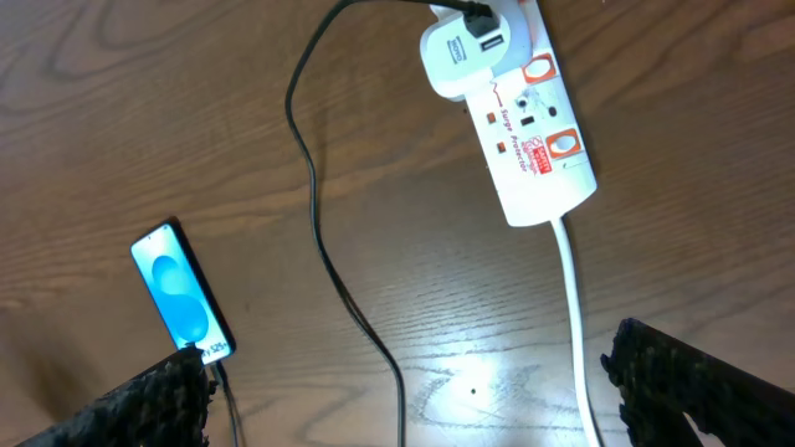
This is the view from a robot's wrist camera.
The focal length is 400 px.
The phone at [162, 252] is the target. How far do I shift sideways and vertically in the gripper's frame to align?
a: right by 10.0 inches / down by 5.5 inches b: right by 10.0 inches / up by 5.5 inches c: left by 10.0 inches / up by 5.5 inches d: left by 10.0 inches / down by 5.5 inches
d: left by 10.0 inches / down by 5.5 inches

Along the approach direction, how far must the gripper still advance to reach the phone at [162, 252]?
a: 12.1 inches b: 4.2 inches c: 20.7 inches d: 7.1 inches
a: 12.1 inches

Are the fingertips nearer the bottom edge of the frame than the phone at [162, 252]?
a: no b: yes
b: yes

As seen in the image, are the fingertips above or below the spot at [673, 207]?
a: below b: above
a: below

